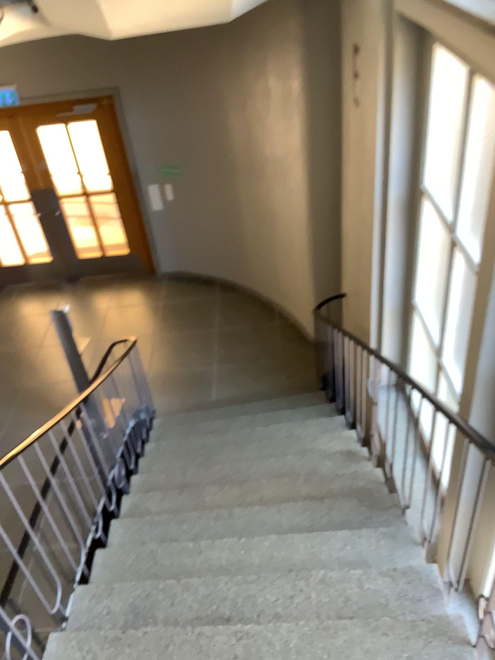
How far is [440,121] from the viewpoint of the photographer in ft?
11.1

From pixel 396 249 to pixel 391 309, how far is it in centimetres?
48

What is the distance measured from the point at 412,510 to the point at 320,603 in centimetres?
77

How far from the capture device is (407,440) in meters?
3.09

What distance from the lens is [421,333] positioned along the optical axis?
416cm

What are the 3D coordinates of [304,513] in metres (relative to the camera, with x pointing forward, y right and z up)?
(3.25, 0.31, -1.01)

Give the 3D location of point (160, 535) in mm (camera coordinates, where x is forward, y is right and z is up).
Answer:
(3112, -461, -1082)

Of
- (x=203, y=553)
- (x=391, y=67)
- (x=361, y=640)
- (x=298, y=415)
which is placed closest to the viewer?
(x=361, y=640)

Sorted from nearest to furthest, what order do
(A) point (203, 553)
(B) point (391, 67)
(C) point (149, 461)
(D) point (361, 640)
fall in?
(D) point (361, 640)
(A) point (203, 553)
(B) point (391, 67)
(C) point (149, 461)

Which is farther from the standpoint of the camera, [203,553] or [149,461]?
[149,461]

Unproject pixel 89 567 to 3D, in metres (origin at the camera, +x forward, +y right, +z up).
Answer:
(2.83, -0.76, -1.14)

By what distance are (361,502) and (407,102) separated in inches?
90.0

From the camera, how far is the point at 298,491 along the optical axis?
3530 mm

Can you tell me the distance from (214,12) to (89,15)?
80 cm

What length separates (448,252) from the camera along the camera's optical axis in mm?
3843

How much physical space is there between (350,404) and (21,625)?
8.95ft

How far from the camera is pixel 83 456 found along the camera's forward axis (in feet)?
10.2

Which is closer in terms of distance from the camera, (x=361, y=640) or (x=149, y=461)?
(x=361, y=640)

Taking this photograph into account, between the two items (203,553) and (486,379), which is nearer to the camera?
(486,379)

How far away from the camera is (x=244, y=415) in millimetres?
5008

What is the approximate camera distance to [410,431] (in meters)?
3.03

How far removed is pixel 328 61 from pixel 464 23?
2.35 metres

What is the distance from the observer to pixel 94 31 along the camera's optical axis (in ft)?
12.3
